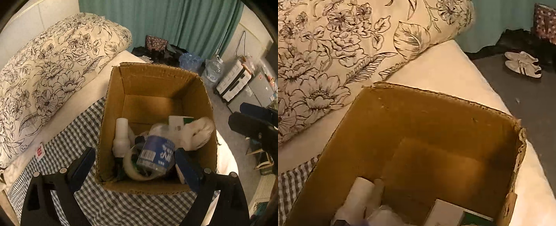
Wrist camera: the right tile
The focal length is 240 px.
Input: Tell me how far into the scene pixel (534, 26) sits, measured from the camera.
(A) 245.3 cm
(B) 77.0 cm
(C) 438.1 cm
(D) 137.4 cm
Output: D
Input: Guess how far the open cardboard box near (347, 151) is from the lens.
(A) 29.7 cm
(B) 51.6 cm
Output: A
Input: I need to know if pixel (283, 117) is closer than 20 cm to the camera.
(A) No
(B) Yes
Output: A
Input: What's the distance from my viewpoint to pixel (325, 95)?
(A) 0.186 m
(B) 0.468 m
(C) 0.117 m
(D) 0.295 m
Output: B
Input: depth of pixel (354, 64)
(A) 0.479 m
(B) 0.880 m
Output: A
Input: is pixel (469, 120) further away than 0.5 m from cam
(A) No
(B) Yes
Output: A
